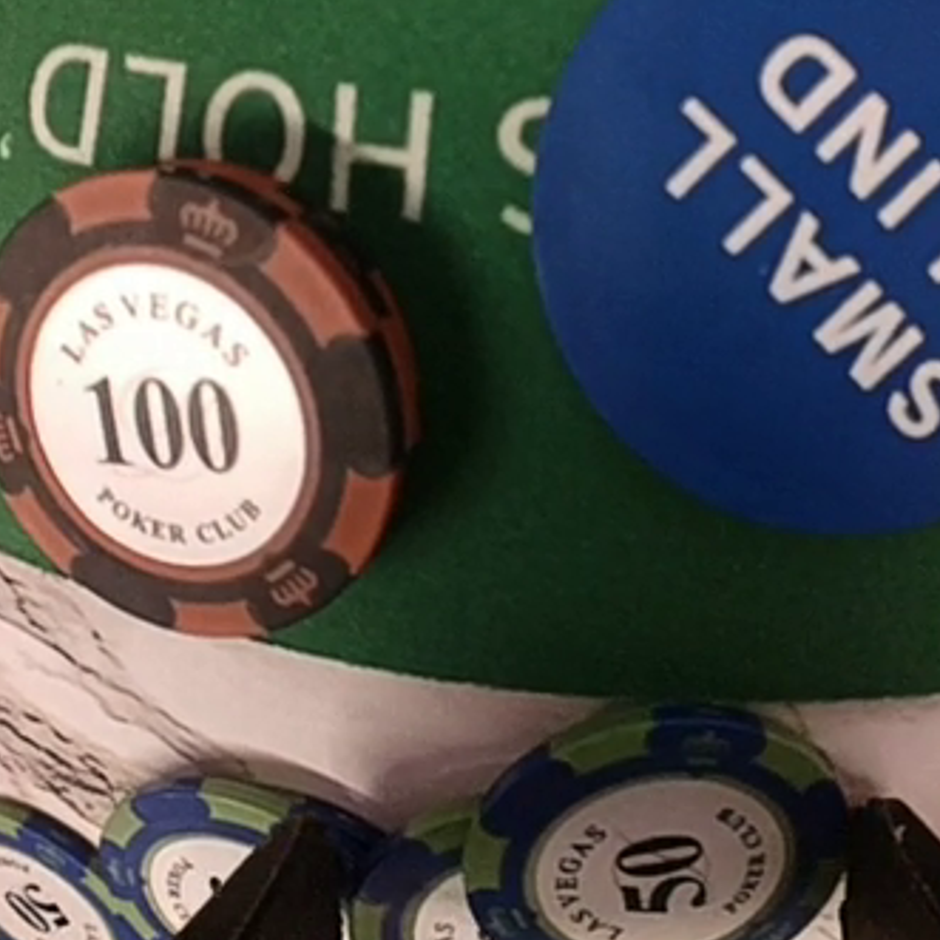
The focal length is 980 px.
the blue button horizontal offset from tool tip: Right 1.8 cm
depth at the blue button: 6.7 cm
